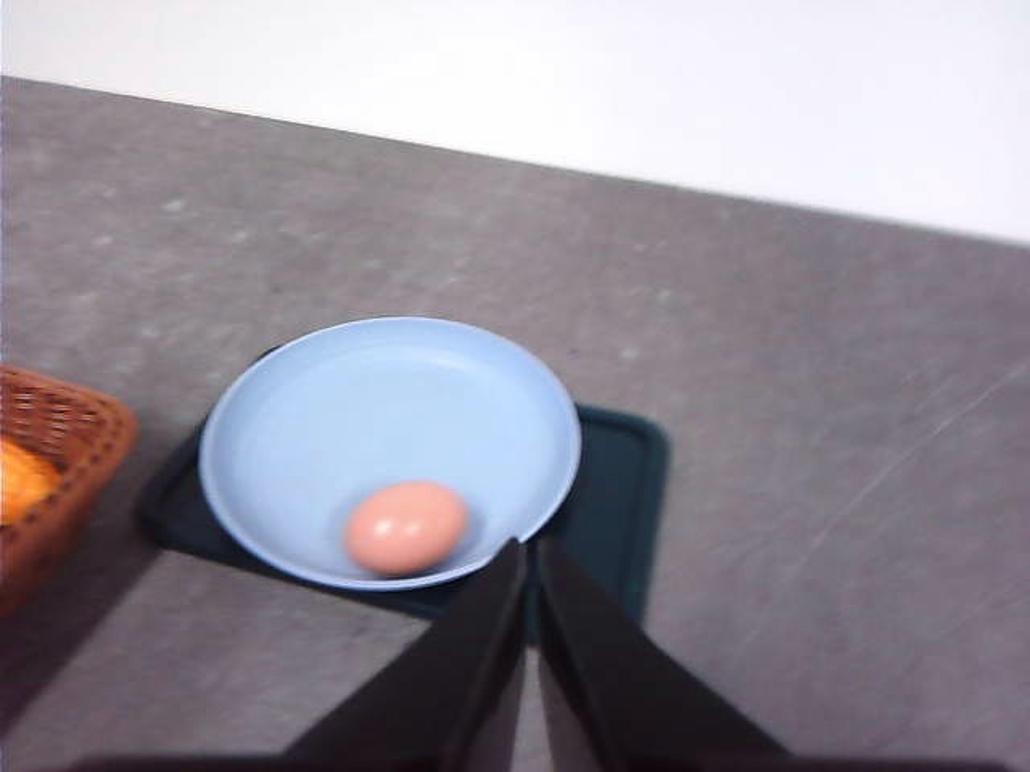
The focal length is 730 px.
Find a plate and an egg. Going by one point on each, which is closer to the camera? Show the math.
Plate: at (362, 406), depth ≈ 44.5 cm
Egg: at (412, 521), depth ≈ 33.9 cm
Compare the depths: 33.9 < 44.5
Closer to the camera: egg
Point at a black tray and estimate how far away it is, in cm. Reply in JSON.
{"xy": [605, 521], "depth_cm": 40.1}
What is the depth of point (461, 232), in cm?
63.5
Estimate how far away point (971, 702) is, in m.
0.340
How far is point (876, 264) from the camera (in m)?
0.644
